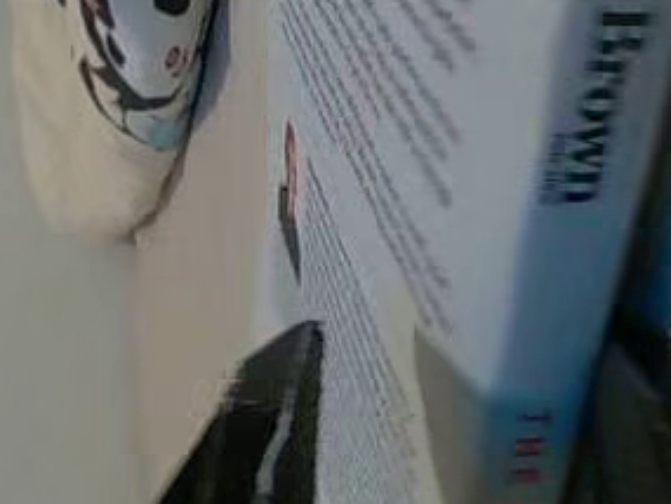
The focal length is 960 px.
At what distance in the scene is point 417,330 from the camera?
111 millimetres

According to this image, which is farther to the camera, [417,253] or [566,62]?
[417,253]

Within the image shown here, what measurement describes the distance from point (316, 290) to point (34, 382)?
2.477 ft

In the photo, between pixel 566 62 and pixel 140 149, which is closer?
pixel 566 62

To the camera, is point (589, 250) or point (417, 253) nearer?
point (589, 250)

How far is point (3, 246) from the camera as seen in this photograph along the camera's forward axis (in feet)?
2.89

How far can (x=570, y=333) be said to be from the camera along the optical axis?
3.41 inches

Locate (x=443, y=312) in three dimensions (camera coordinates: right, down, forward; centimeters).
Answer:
(1.1, 0.6, 10.1)

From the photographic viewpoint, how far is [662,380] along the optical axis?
0.08 meters

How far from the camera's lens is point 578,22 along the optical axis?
0.07 m

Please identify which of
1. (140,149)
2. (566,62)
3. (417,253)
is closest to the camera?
(566,62)

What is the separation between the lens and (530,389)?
9.1cm

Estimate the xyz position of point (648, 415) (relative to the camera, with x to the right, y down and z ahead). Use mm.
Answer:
(26, 13, 79)

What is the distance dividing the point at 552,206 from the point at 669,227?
1.9 centimetres

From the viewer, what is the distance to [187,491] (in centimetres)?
8.1

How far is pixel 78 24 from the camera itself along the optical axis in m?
0.42

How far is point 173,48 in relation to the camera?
415 millimetres

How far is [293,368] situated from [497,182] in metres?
0.03

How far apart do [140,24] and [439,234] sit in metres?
0.33

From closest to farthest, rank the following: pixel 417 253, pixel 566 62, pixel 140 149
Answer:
1. pixel 566 62
2. pixel 417 253
3. pixel 140 149

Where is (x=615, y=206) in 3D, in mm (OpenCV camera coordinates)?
(23, -4, 78)
